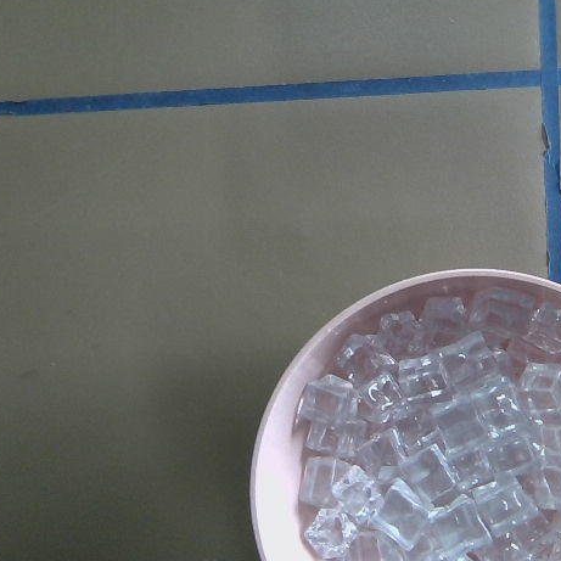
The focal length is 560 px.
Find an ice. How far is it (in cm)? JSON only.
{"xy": [402, 517], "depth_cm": 28.8}
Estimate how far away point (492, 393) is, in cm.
29.1
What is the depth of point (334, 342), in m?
0.288
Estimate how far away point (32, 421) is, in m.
0.365
